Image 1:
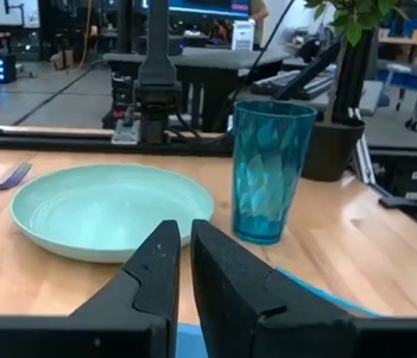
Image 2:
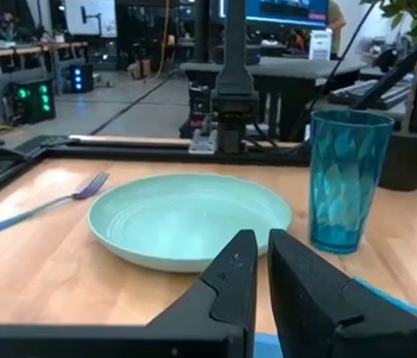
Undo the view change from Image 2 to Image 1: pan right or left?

left

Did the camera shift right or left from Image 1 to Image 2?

left

